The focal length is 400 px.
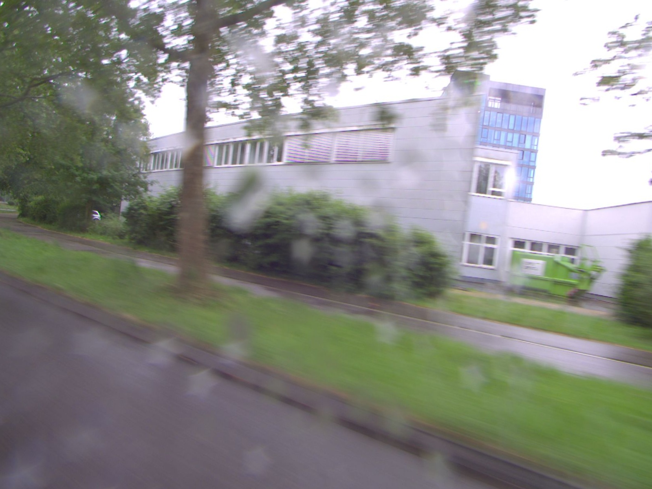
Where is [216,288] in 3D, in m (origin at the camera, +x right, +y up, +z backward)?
(-2.27, -0.88, -8.55)

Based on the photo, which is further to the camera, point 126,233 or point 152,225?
point 126,233

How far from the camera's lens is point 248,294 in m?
10.1

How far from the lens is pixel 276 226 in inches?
619

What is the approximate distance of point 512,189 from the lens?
27.3 metres

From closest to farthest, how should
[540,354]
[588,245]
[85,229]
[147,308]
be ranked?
1. [147,308]
2. [540,354]
3. [588,245]
4. [85,229]

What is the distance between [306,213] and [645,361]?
36.9 ft

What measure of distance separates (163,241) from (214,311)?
1606 centimetres

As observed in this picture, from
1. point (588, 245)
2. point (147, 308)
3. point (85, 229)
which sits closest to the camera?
point (147, 308)

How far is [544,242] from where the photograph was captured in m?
27.3

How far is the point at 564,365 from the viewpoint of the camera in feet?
22.1

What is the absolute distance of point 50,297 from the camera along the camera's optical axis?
781 centimetres

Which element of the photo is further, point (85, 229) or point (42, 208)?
point (42, 208)

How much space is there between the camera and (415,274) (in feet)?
42.7

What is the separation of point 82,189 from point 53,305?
30.1 m

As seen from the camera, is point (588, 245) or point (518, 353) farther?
point (588, 245)

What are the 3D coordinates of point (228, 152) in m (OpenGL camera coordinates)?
(-8.20, 7.48, -34.91)

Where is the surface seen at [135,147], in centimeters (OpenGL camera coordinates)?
(-1422, 698, -3132)

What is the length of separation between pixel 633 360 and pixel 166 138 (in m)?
41.8

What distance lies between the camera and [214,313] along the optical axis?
25.1 feet

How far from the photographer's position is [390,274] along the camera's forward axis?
12.9m

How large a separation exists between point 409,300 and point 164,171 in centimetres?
3469

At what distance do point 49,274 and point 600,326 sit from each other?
1401 centimetres
